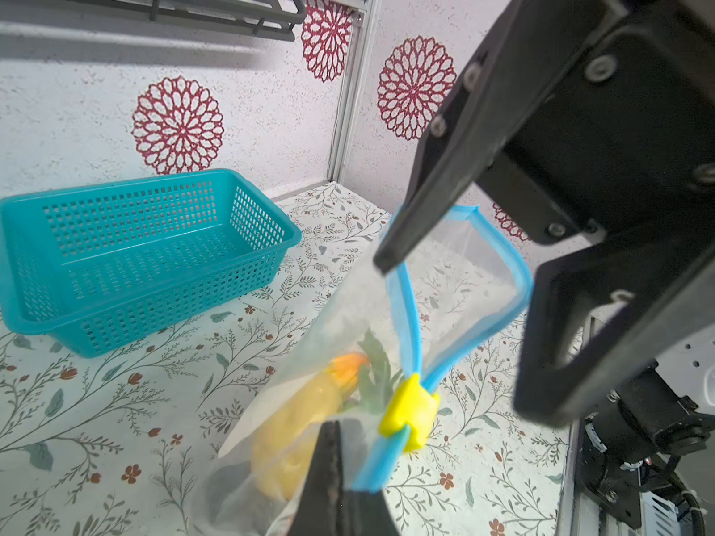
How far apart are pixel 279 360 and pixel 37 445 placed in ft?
0.86

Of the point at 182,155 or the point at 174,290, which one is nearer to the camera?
the point at 174,290

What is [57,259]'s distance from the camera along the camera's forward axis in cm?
43.7

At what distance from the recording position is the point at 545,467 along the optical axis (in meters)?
0.42

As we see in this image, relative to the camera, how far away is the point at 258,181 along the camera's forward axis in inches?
29.21

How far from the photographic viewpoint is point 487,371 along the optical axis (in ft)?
1.68

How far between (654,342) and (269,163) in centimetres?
77.7

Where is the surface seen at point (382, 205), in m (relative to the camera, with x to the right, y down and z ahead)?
(0.071, -0.180, 0.920)

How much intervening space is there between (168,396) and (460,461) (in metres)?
0.37

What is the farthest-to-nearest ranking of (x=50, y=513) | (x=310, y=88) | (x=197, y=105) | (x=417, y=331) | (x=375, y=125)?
(x=375, y=125) > (x=310, y=88) > (x=197, y=105) > (x=50, y=513) > (x=417, y=331)

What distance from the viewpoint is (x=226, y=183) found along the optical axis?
0.59 meters

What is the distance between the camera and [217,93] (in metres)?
0.55

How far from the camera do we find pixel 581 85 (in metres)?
0.09

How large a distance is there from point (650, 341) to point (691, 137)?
0.174 ft

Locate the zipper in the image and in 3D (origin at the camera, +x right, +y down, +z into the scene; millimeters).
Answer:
[408,300], at (18, 11, 111)

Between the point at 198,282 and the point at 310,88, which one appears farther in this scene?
the point at 310,88

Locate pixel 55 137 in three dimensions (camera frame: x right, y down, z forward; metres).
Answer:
(-0.429, -0.174, 0.397)

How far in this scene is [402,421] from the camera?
7.9 centimetres
